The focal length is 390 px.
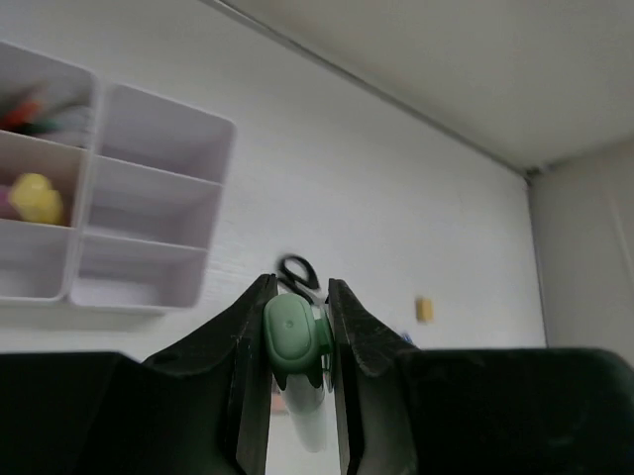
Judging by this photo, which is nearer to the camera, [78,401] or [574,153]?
[78,401]

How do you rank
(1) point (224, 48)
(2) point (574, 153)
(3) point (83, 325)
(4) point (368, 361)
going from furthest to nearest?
(2) point (574, 153)
(1) point (224, 48)
(3) point (83, 325)
(4) point (368, 361)

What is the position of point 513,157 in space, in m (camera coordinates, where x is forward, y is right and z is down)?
(0.855, 0.430, -0.190)

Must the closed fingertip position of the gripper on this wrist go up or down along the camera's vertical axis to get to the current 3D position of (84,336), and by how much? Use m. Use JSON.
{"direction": "down", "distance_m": 0.065}

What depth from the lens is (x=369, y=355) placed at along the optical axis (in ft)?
0.246

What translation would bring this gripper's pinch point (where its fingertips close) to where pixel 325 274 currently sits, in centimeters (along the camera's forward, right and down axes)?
(34.7, 1.3, 2.4)

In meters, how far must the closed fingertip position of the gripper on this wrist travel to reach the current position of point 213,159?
0.218

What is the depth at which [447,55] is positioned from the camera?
580mm

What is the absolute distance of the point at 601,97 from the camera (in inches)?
25.53

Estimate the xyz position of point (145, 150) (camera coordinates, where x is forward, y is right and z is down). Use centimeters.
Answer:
(33.8, -15.3, -8.1)

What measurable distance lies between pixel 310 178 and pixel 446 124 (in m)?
0.370

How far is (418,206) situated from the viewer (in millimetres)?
637

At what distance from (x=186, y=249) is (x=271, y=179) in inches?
7.63

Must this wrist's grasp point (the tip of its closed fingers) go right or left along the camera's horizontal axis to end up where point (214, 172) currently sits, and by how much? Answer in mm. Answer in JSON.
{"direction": "left", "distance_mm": 83}

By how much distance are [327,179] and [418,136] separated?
24.1cm

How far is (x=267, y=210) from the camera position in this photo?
0.467 metres

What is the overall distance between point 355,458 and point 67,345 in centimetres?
33.5

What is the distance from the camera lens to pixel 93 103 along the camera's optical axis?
0.841ft

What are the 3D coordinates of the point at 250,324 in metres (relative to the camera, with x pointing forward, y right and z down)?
(0.097, -0.017, 0.020)

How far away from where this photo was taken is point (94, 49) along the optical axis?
0.387 meters

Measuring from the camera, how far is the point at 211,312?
0.401m

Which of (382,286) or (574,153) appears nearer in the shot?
(382,286)

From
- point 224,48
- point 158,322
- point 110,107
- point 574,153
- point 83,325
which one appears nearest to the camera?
point 110,107

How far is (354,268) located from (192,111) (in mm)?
305

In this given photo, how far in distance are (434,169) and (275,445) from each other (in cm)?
50.8

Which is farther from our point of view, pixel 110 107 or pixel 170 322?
pixel 170 322

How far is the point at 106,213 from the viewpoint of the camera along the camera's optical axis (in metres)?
0.357
